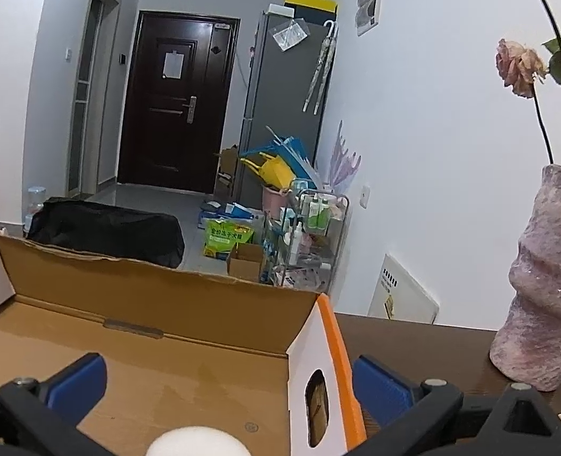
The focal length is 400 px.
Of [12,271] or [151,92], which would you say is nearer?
[12,271]

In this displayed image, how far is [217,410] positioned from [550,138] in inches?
30.02

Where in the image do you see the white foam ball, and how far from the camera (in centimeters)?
(199,447), 17.9 centimeters

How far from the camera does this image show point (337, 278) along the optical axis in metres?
1.923

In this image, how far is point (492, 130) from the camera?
2.805ft

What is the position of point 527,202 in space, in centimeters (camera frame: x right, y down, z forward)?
(51.4, -6.3, 70.7)

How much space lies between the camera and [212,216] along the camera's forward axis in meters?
2.858

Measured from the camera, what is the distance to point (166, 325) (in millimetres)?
337

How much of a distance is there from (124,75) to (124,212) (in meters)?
3.555

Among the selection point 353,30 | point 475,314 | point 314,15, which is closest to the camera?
point 475,314

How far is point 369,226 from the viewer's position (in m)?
1.626

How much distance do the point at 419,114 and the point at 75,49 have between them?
270.3cm

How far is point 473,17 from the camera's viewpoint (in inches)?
36.39

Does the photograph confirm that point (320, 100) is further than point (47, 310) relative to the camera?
Yes

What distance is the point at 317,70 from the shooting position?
2.695 meters

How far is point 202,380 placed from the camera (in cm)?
29.4

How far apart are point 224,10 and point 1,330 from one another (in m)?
4.479

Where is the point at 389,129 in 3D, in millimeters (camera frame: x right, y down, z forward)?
(445, -398, 1529)
